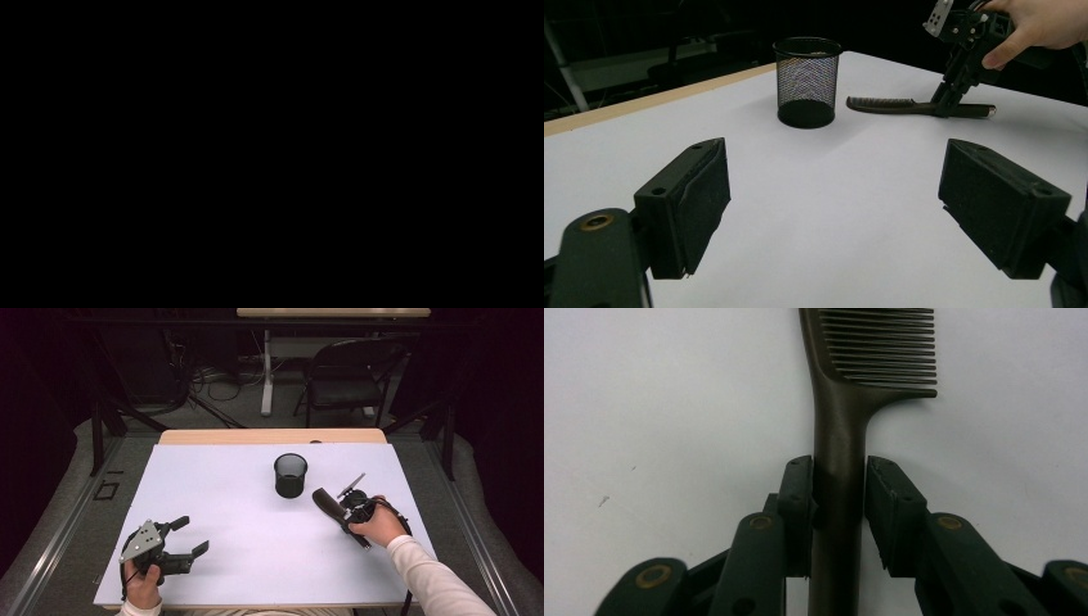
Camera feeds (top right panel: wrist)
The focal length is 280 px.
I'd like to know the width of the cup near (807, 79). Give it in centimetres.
7.6 cm
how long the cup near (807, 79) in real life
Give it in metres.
0.127 m
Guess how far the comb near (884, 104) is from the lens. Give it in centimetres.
42.1 cm
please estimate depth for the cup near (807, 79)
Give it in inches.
13.4 in
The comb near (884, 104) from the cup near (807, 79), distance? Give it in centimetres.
14.1 cm
